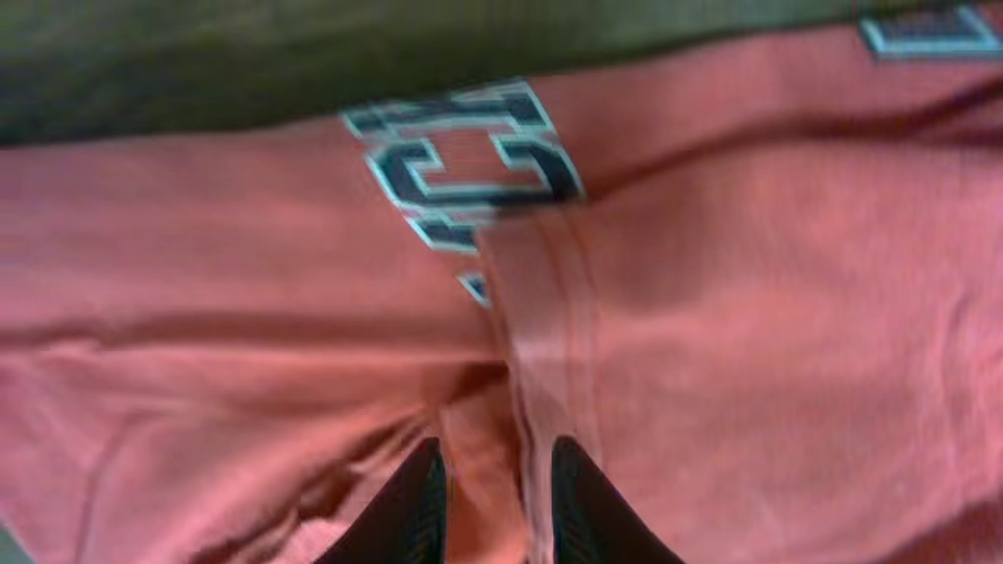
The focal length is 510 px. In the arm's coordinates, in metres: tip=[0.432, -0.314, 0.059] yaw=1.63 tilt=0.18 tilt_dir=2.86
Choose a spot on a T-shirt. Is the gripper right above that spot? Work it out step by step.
T-shirt: pixel (652, 257)
Going straight down, the gripper lands at: (490, 358)
Offset right in the picture ≈ 0.040 m
Offset up in the picture ≈ 0.031 m
Picture right, in the arm's axes = (cos(yaw), sin(yaw)) = (cos(1.63), sin(1.63)) = (-0.059, 0.998)
Picture up, in the arm's axes = (-sin(yaw), cos(yaw)) = (-0.998, -0.059)
Move = offset right · picture right + offset up · picture up = 0.040 · (-0.059, 0.998) + 0.031 · (-0.998, -0.059) = (-0.033, 0.038) m
Goal = tip + move = (0.432, -0.314) + (-0.033, 0.038) = (0.399, -0.276) m
Length of the move = √((-0.033)² + 0.038²) = 0.050 m
Lined up (within 0.02 m)? 0.050 ≥ 0.02, so no
